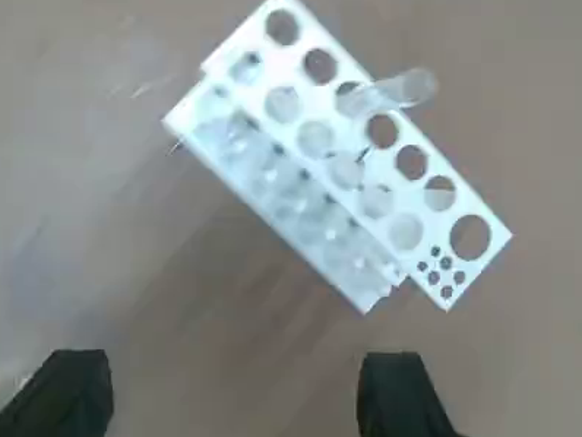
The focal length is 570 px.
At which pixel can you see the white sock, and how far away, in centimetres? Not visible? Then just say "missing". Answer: missing
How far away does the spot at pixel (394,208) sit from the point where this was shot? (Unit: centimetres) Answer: 35.8 centimeters.
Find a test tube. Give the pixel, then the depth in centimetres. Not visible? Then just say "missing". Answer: (389,98), 29.1 centimeters
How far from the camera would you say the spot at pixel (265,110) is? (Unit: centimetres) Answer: 33.4 centimeters.
